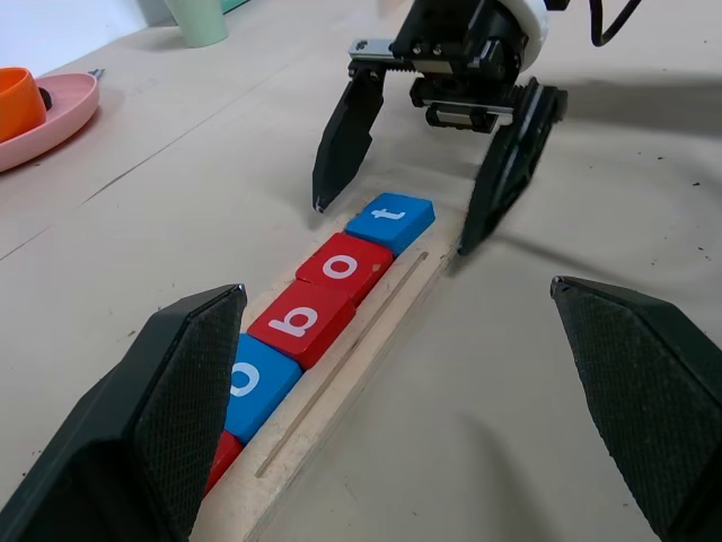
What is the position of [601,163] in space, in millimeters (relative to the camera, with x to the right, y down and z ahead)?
(119, -54, 221)

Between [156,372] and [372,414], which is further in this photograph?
[372,414]

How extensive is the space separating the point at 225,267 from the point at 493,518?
155 millimetres

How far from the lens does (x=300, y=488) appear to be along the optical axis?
13.2 cm

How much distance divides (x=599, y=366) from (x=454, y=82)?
16.1 centimetres

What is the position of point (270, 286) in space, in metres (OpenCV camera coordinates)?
(-0.042, 0.007, 0.198)

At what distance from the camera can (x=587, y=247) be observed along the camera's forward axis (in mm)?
182

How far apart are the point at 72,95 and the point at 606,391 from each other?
0.498m

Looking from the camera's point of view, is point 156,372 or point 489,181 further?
point 489,181

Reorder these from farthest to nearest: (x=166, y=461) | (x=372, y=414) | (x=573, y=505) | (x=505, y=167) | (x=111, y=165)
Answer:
(x=111, y=165) → (x=505, y=167) → (x=372, y=414) → (x=573, y=505) → (x=166, y=461)

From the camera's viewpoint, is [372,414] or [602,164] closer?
[372,414]

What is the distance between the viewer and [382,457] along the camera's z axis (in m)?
0.134

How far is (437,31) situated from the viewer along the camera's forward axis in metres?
0.189

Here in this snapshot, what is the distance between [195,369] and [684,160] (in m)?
0.240

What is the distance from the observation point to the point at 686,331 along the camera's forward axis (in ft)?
0.227

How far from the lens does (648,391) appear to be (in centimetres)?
7.0

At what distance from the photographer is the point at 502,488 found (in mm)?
122

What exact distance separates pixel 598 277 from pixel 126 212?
0.255 metres

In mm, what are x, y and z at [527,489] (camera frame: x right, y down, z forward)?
(45, 60, 120)

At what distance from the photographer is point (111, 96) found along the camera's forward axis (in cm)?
43.5

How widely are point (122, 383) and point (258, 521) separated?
0.271ft

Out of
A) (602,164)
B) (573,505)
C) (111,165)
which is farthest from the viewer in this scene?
(111,165)

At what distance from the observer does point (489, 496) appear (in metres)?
0.121
